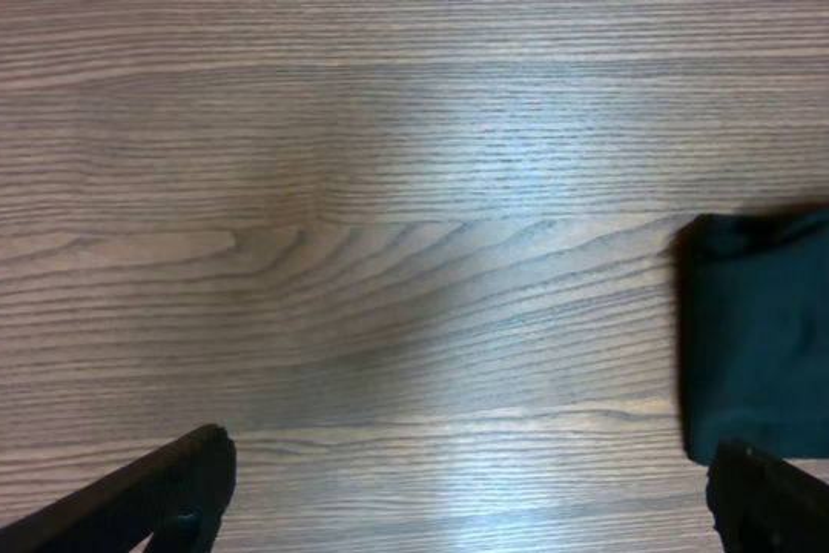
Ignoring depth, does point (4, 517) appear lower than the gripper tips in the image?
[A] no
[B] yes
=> [B] yes
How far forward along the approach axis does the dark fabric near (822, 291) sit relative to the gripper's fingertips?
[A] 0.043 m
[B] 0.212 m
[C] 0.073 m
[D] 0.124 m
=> [B] 0.212 m
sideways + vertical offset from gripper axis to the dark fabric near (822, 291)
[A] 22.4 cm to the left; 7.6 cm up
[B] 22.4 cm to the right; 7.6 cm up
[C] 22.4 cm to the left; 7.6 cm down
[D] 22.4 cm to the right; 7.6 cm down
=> [D] 22.4 cm to the right; 7.6 cm down
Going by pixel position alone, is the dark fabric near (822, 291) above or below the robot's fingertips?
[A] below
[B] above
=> [B] above
